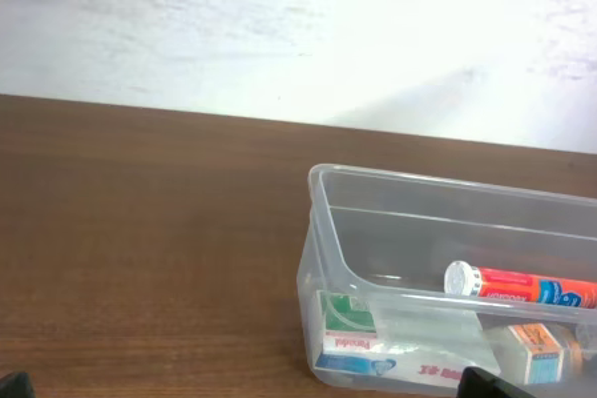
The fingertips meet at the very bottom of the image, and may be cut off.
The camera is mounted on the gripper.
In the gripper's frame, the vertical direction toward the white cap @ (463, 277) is down.
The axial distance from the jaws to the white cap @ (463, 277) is 23 centimetres.
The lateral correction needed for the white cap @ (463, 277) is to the right.
